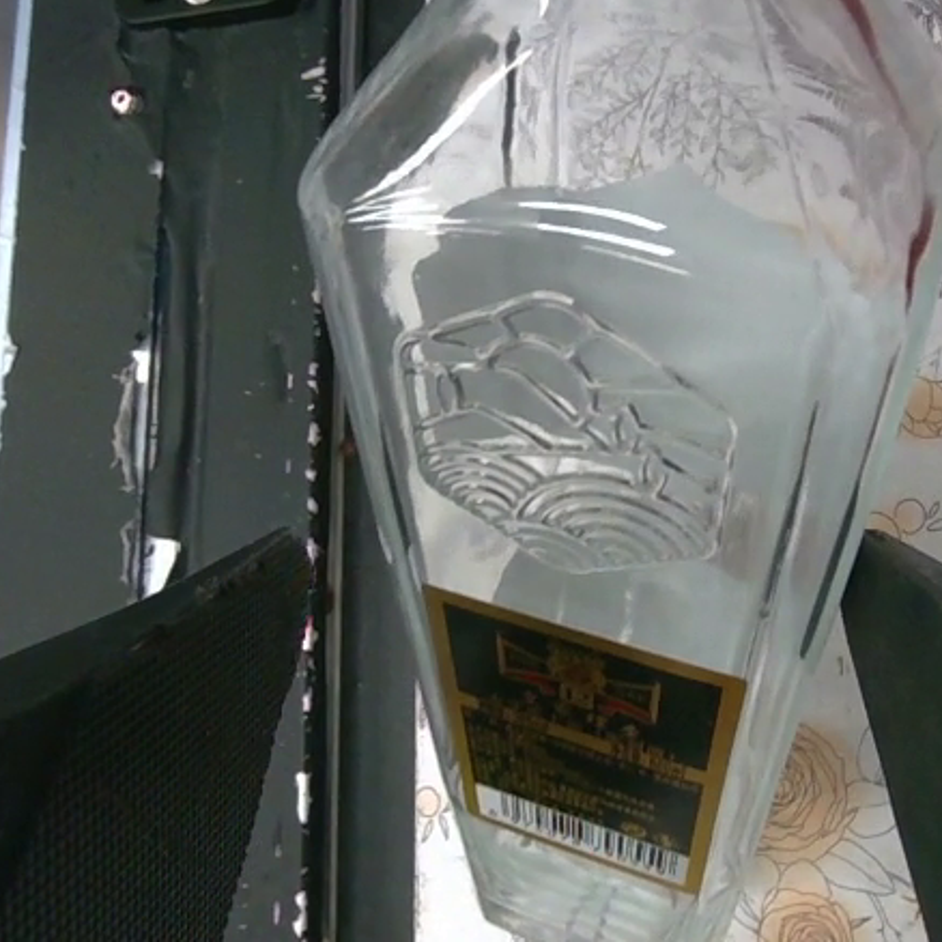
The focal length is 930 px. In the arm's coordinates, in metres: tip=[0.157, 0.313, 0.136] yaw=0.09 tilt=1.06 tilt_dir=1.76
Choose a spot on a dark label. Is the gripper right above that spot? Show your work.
Dark label: at (594, 725)
Where the gripper would land: (575, 550)
Error right in the picture ≈ 0.005 m
Error up in the picture ≈ -0.026 m
Picture right, in the arm's axes = (cos(yaw), sin(yaw)) = (cos(0.09), sin(0.09)) = (0.996, 0.090)
Picture up, in the arm's axes = (-sin(yaw), cos(yaw)) = (-0.090, 0.996)
Move = error right × picture right + error up × picture up = 0.005 × (0.996, 0.090) + (-0.026) × (-0.090, 0.996) = (0.007, -0.025) m
Target = tip + move = (0.157, 0.313) + (0.007, -0.025) = (0.164, 0.288) m
Distance to move = √(0.007² + (-0.025)²) = 0.026 m
Lined up (within 0.02 m)? 0.026 ≥ 0.02, so no
